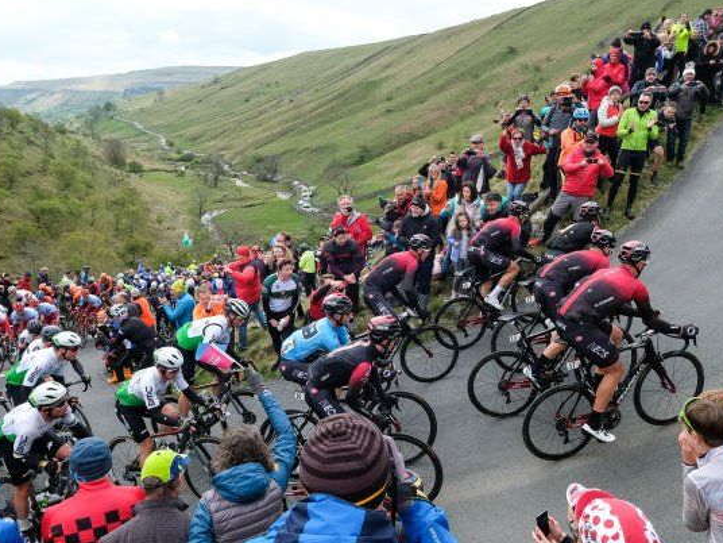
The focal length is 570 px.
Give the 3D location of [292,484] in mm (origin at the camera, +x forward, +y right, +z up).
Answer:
(6275, -734, -2286)

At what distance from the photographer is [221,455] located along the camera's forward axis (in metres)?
4.01

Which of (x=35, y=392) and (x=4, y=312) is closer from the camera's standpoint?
(x=35, y=392)

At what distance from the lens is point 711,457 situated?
366 cm

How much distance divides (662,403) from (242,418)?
6.02 m

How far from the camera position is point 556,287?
7069 millimetres

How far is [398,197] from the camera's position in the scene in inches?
498

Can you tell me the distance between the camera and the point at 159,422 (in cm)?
745

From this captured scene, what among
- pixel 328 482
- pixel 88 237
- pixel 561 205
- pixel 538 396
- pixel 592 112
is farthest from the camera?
pixel 88 237

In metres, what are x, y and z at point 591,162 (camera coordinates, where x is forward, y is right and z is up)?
(10.11, 4.17, 1.97)

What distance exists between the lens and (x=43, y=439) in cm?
683

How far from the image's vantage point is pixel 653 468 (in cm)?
629

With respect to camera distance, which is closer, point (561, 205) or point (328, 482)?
point (328, 482)

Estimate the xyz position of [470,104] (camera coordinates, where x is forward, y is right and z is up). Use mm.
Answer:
(77236, 15055, 22929)

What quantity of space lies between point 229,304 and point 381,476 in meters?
7.52

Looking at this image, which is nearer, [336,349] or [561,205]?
[336,349]

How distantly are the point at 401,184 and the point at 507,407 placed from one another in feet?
20.7

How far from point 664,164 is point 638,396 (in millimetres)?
9219

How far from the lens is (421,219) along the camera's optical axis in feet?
35.7

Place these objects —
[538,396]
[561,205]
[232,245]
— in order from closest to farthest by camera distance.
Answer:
[538,396] < [561,205] < [232,245]

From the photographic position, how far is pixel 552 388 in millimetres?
6562

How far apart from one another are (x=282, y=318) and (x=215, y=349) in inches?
140

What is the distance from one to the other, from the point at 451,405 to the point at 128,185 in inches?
3178
